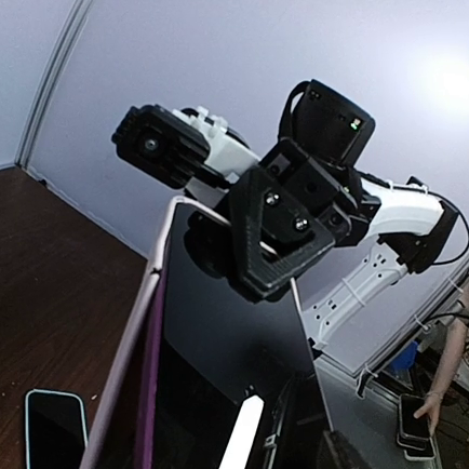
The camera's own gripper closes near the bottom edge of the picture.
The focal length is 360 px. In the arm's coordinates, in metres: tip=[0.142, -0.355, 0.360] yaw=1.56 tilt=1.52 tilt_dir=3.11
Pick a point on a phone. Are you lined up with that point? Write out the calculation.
Phone: at (55, 413)
Going straight down, the gripper lands at: (238, 450)
Gap right in the image ≈ -0.073 m
Gap up in the image ≈ 0.196 m
Image right, in the arm's axes = (cos(yaw), sin(yaw)) = (cos(1.56), sin(1.56)) = (0.011, 1.000)
Image up, in the arm's axes = (-sin(yaw), cos(yaw)) = (-1.000, 0.011)
Move = gap right × image right + gap up × image up = -0.073 × (0.011, 1.000) + 0.196 × (-1.000, 0.011) = (-0.197, -0.071) m
New position = tip + move = (0.142, -0.355) + (-0.197, -0.071) = (-0.055, -0.426) m
Length of the move = √((-0.197)² + (-0.071)²) = 0.209 m
Lined up (within 0.02 m)? 0.209 ≥ 0.02, so no
